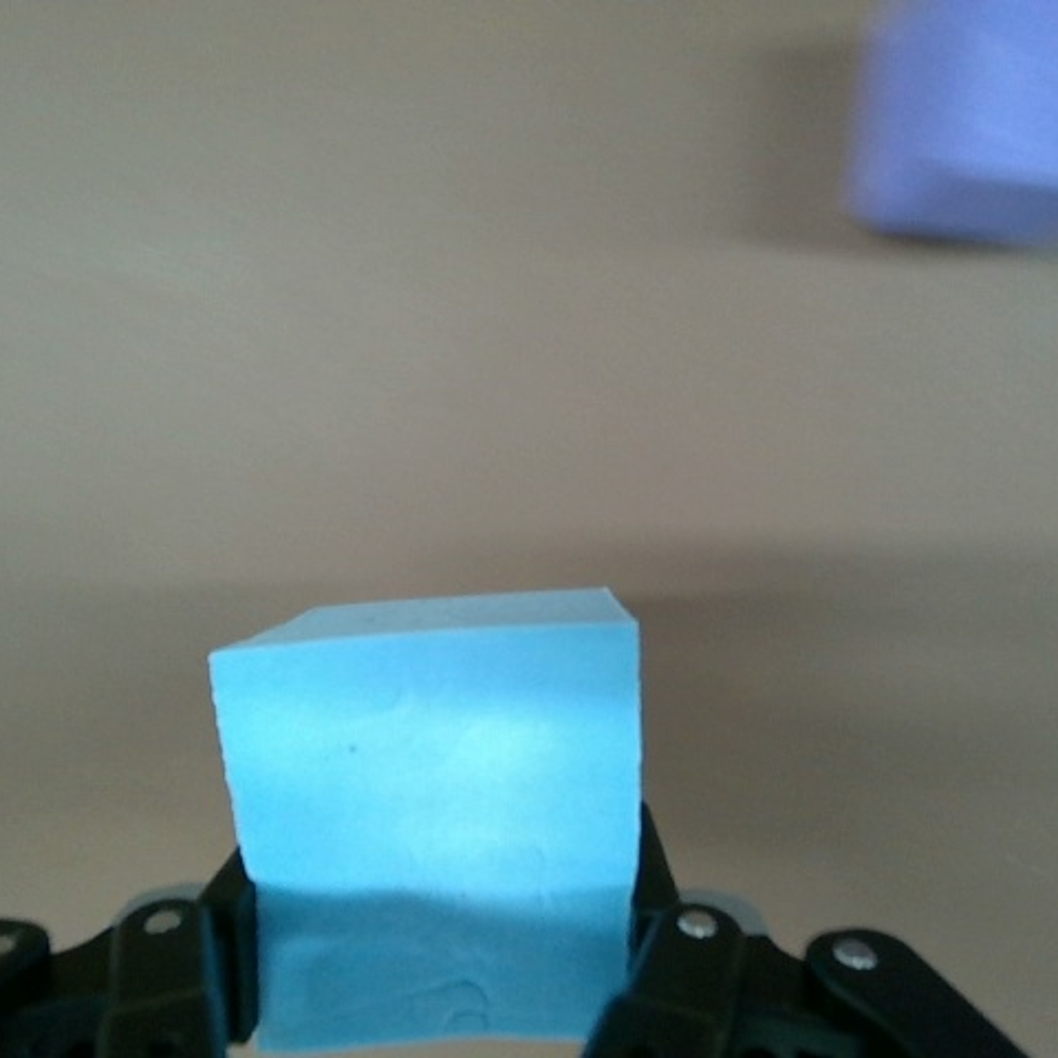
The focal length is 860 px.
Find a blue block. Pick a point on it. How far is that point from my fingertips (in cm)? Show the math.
Where the fingertips would meet: pixel (465, 843), depth ≈ 16.4 cm
Blue block: pixel (430, 754), depth ≈ 11.9 cm
Forward = object depth − fingertip depth = 11.9 − 16.4 = -4.5 cm
Right of the fingertips ≈ -0.2 cm
Down from the fingertips ≈ -2.9 cm
Total distance = √(forward² + right² + down²) = √((-4.5)² + (-0.2)² + (-2.9)²) = 5.4 cm
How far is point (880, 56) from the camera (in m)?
0.27
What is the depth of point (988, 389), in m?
0.28
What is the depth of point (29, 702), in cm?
29.6
